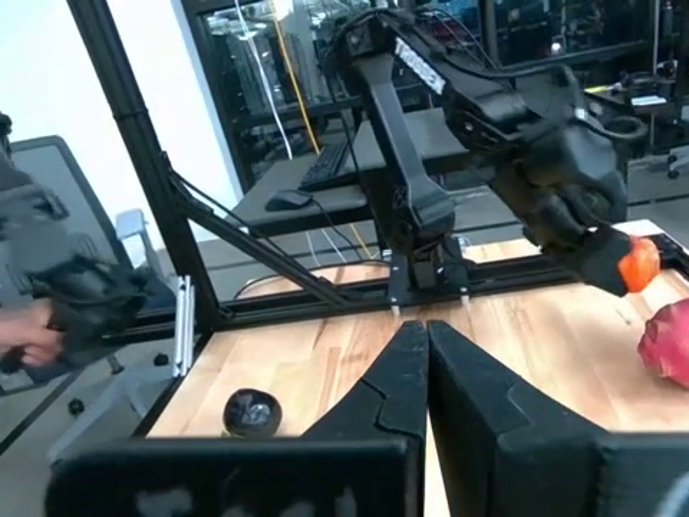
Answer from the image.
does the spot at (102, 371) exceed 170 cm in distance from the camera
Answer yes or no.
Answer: Yes
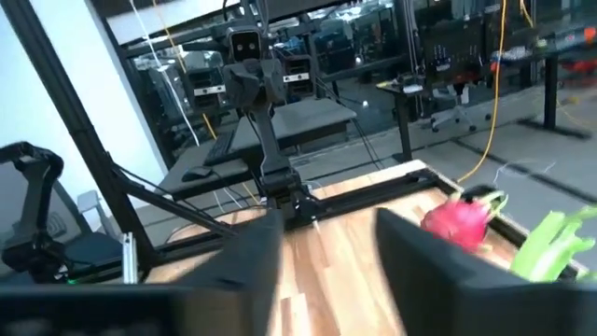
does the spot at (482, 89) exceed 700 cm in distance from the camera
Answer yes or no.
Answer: No
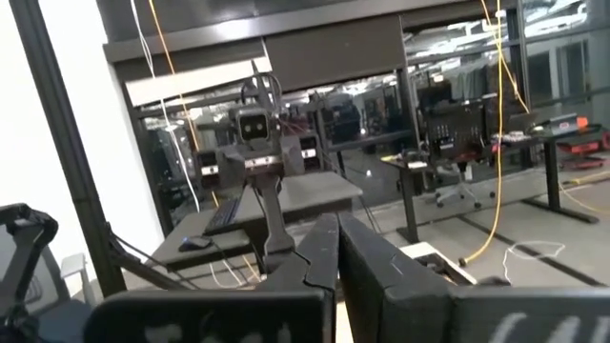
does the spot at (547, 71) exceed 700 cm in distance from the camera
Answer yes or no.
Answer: No
